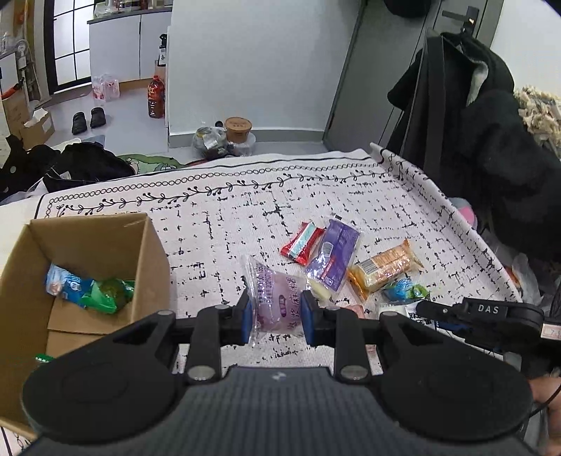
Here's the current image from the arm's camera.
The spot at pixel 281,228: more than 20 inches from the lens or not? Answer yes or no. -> No
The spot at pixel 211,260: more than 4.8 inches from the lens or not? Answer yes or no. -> Yes
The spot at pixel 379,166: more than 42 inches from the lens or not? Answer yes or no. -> No
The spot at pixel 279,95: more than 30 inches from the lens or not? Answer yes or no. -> Yes
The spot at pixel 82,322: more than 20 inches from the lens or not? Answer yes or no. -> No
